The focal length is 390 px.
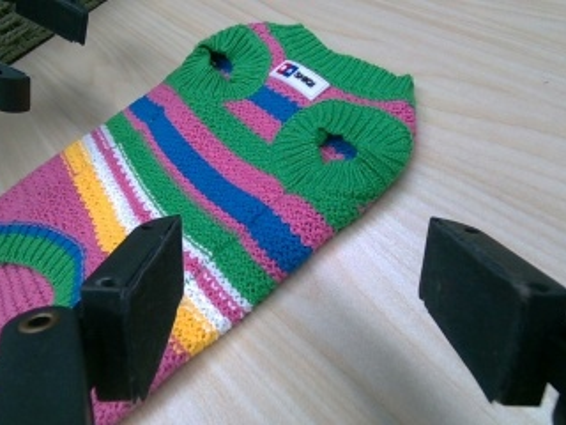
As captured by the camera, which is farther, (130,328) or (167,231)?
(167,231)

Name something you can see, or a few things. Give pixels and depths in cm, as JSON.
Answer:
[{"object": "thicker ribbed green armhole cuffs", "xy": [342, 147], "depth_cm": 18.9}]

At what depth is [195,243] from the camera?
173mm

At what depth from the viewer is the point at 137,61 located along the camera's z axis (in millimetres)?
282

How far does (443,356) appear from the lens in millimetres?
137

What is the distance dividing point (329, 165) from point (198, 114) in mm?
84

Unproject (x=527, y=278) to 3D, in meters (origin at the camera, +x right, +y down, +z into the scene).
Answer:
(0.043, 0.012, 0.069)

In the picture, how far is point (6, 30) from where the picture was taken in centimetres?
31.1

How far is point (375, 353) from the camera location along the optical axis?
14.3cm

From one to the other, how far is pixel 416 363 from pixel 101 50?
0.31m

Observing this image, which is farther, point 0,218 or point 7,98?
point 0,218

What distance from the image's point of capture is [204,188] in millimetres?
192

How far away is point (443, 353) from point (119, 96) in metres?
0.25

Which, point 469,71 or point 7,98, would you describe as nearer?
point 7,98

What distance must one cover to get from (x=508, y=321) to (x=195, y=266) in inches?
4.92

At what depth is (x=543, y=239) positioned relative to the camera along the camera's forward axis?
15.1 centimetres

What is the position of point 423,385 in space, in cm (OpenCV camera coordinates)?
(4.8, 6.0, 13.4)

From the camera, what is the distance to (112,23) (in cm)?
32.0
